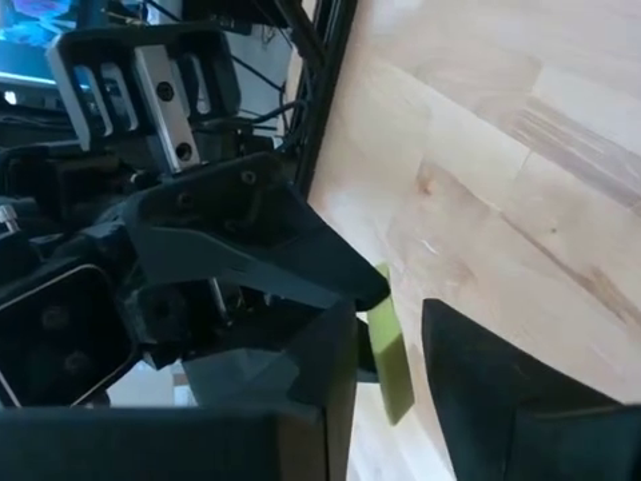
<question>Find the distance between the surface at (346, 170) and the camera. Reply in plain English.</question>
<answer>Its depth is about 0.493 meters.</answer>
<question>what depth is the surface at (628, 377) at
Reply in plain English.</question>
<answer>Estimated at 0.198 meters.</answer>
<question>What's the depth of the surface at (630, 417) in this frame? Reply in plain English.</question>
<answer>About 0.035 meters.</answer>
